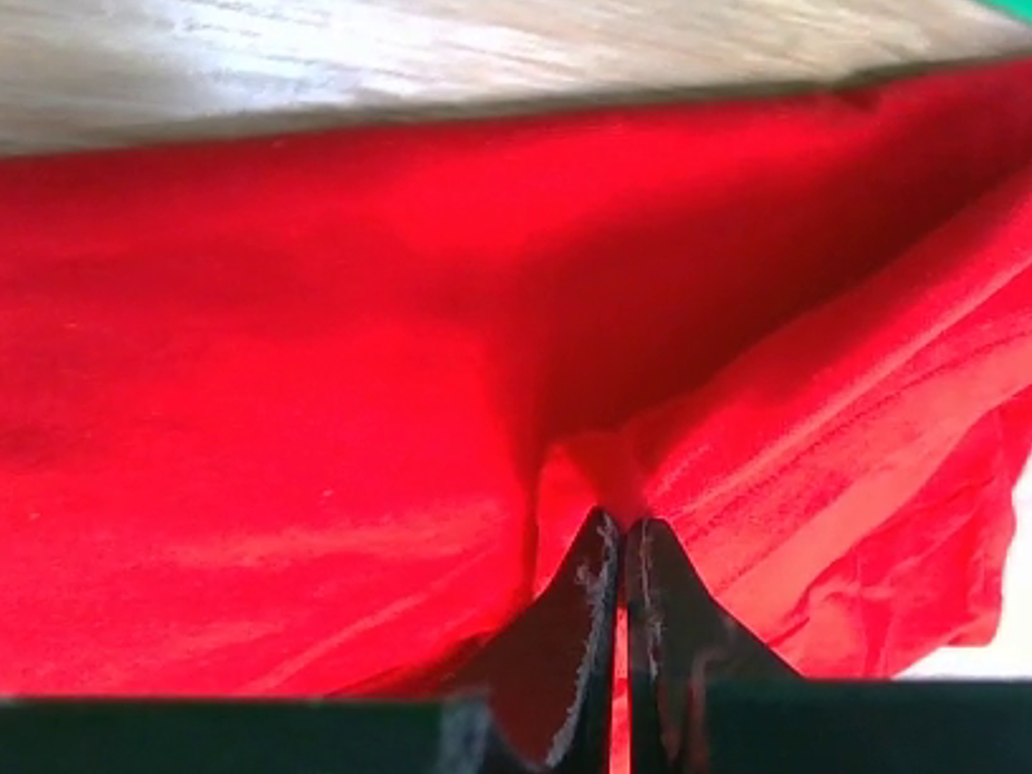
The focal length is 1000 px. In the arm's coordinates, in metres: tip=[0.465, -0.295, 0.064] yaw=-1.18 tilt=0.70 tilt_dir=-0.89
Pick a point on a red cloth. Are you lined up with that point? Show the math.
Red cloth: pixel (218, 418)
Going straight down, the gripper lands at: (479, 397)
Gap right in the picture ≈ -0.042 m
Gap up in the picture ≈ 0.017 m, ignoring height (the point only appears below the landing spot because of the viewpoint)
Picture right, in the arm's axes = (cos(yaw), sin(yaw)) = (cos(-1.18), sin(-1.18)) = (0.381, -0.925)
Picture up, in the arm's axes = (-sin(yaw), cos(yaw)) = (0.925, 0.381)
Move = gap right × picture right + gap up × picture up = -0.042 × (0.381, -0.925) + 0.017 × (0.925, 0.381) = (0.000, 0.045) m
Target = tip + move = (0.465, -0.295) + (0.000, 0.045) = (0.465, -0.250) m
Distance to move = √(0.000² + 0.045²) = 0.045 m
Lined up (within 0.02 m)? 0.045 ≥ 0.02, so no
